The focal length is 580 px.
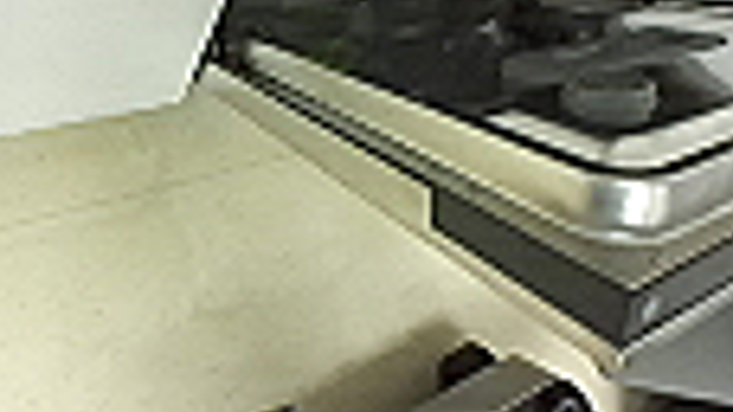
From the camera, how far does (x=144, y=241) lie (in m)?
0.881

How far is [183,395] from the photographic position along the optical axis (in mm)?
868

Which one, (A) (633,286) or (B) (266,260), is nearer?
(A) (633,286)

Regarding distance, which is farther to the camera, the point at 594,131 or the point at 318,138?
the point at 318,138

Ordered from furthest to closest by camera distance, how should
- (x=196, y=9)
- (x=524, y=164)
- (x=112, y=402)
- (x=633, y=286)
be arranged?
(x=112, y=402) > (x=196, y=9) > (x=524, y=164) > (x=633, y=286)

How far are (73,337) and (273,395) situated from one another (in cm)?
29.9

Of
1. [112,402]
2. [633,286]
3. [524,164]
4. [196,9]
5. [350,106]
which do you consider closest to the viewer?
[633,286]

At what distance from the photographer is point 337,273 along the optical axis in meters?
1.001

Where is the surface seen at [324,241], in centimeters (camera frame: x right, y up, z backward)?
(-7.1, -6.0, -100.2)

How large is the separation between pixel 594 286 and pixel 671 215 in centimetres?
5.7

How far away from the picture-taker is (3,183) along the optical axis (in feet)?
2.677

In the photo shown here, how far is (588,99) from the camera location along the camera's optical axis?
32.0 centimetres

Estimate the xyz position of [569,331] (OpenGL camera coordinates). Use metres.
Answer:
(0.103, -0.064, -0.297)

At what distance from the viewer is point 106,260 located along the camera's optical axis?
855 millimetres

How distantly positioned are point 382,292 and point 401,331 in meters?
0.075

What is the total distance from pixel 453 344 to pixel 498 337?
102 mm

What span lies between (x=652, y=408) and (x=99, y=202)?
1.125m

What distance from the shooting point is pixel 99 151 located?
2.868ft

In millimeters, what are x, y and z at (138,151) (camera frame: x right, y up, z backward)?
(-349, 84, -898)

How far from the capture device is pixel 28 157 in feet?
2.731

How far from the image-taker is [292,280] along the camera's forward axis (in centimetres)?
96.4

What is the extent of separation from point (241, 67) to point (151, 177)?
336 millimetres

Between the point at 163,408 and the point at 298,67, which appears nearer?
the point at 298,67
